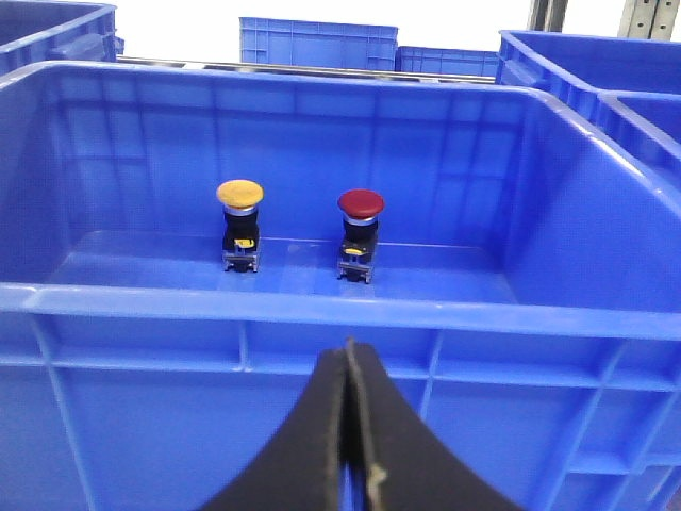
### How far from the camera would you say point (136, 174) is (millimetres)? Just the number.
479

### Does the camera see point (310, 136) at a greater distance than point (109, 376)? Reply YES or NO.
YES.

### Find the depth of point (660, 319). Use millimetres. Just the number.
184

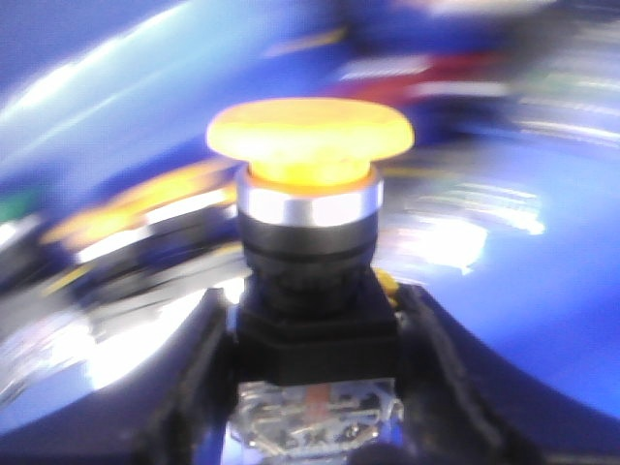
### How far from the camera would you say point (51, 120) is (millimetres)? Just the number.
221

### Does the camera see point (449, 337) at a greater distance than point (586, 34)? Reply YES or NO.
NO.

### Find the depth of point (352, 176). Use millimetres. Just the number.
93

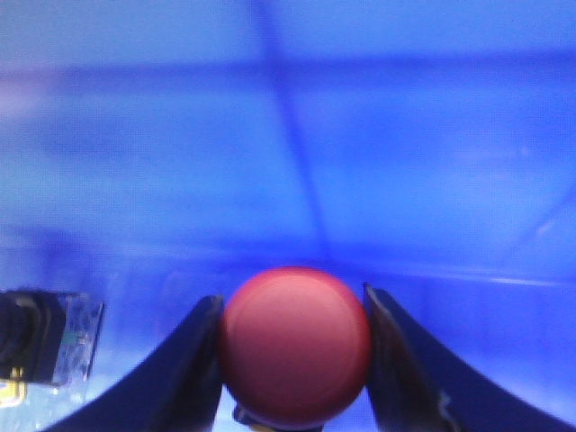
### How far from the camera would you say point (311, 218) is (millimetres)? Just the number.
145

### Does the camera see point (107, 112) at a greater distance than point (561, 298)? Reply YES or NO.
NO.

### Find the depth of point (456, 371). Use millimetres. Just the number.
77

